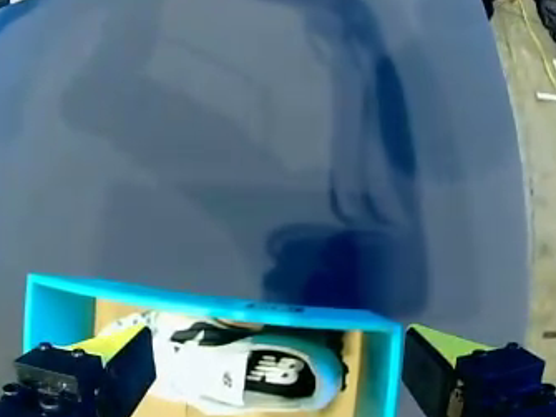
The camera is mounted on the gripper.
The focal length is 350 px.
[request] Quick one: depth of the spot at pixel (284, 176)?
(a) 11.9 inches (b) 17.7 inches
[reply] b
[request] What's the depth of the spot at pixel (521, 107) in this frame?
(a) 32.3 inches (b) 48.2 inches
[reply] b
[request] camera to the spot at pixel (171, 210) distance pls
(a) 12.7 inches (b) 17.8 inches
[reply] b
[request] camera to the spot at pixel (531, 203) distance pls
(a) 456.1 inches (b) 210.0 inches (c) 44.5 inches (d) 96.7 inches
[reply] c
[request] Is the spot at pixel (521, 176) further away from the camera than the spot at pixel (133, 90)?
(a) Yes (b) No
[reply] b
[request] Estimate the real-world distance between the spot at pixel (521, 107) and the spot at pixel (382, 298).
(a) 11.9 inches (b) 25.3 inches (c) 53.7 inches
[reply] c
